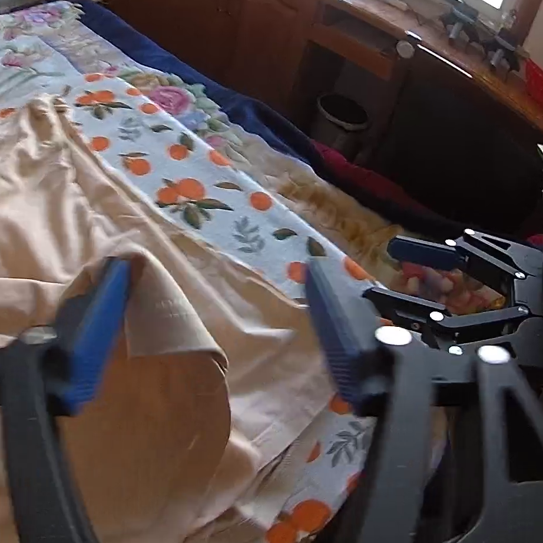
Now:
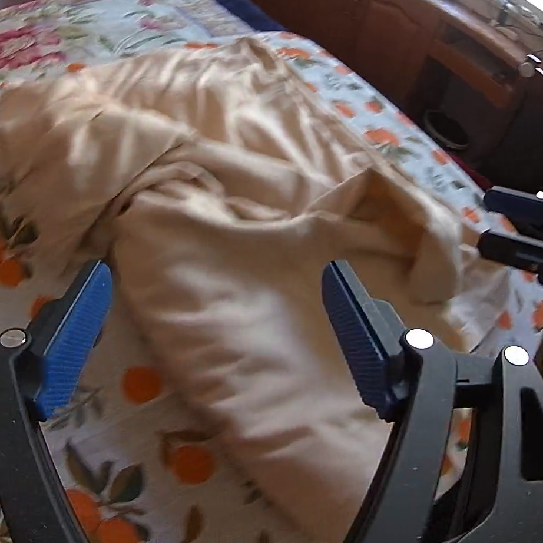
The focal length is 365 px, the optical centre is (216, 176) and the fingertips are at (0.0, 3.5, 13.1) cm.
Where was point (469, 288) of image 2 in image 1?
[277, 381]
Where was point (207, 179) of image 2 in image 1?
out of view
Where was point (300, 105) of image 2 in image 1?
[70, 181]
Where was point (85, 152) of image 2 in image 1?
out of view
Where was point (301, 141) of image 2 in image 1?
[60, 232]
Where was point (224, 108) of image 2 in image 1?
out of view
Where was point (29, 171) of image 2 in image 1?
out of view
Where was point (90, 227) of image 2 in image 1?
out of view
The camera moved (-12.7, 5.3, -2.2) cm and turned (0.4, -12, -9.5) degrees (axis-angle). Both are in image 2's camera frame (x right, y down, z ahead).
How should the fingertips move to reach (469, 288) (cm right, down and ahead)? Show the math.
In image 1: (277, 381)
Lens distortion: too large to triangulate
Depth ≈ 20.5 cm
Right of the camera ≈ 18.1 cm
Down from the camera ≈ 8.0 cm
From the fingertips = (right, down, depth) − fingertips = (18.1, 8.0, 20.5) − (0.0, 3.5, 13.1) = (18.1, 4.5, 7.4) cm
Between the fingers? no
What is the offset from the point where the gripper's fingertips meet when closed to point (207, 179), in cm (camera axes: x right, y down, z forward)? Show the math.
In image 1: out of view, so can't triangulate
Depth ≈ 19.9 cm
Right of the camera = (x − centre x) × depth ÷ focal length = (207 − 216) × 19.9 ÷ 365 = -0.5 cm
Down from the camera = (y − centre y) × depth ÷ focal length = (179 − 176) × 19.9 ÷ 365 = 0.2 cm
From the fingertips = (right, down, depth) − fingertips = (-0.5, 0.2, 19.9) − (0.0, 3.5, 13.1) = (-0.5, -3.3, 6.8) cm
Between the fingers? no
